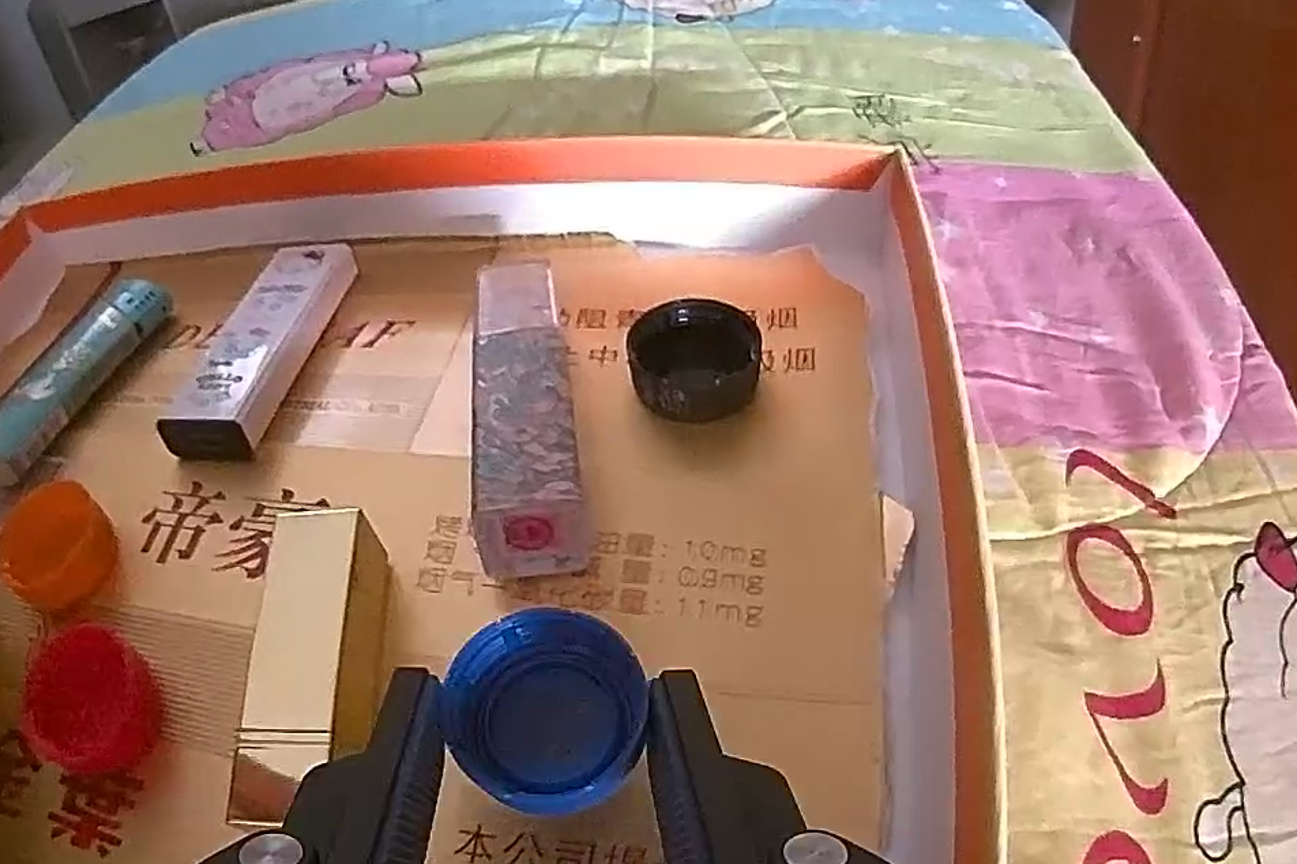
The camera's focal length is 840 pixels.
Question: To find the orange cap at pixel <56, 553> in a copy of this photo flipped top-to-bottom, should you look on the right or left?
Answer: Left.

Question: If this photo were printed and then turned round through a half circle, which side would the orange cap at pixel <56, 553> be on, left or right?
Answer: Right.

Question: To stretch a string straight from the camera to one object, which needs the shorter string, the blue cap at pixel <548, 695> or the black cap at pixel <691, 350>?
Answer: The blue cap.

